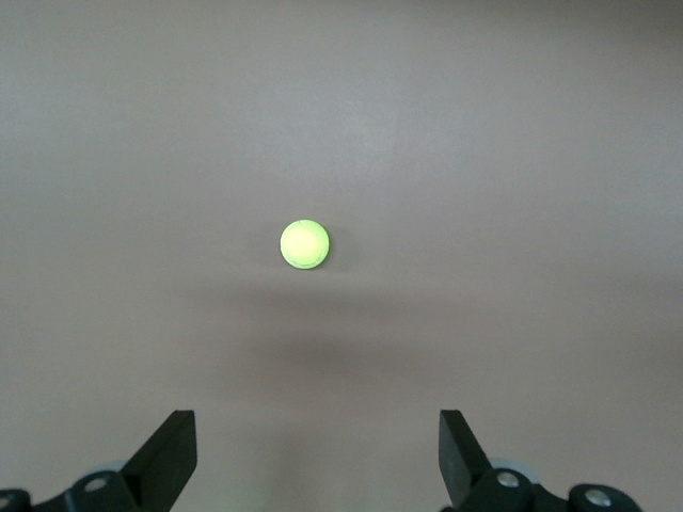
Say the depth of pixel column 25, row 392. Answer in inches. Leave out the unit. 25
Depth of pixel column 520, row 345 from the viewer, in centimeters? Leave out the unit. 61
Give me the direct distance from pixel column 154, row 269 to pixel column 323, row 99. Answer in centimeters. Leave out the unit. 34
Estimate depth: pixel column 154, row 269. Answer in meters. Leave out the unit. 0.60
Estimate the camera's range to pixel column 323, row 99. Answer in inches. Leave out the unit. 22
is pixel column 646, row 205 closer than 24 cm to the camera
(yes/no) No.
